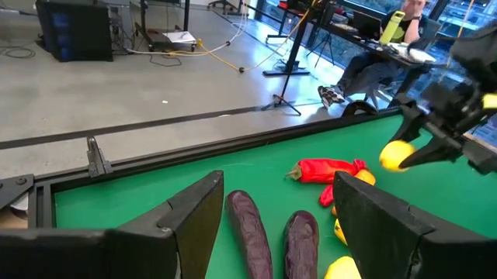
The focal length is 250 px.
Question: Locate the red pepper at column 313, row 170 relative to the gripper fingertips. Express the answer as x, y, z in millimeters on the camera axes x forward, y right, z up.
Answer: 287, 88, -27

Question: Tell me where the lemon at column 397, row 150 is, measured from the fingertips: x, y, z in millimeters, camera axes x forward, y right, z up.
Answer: 286, 223, 5

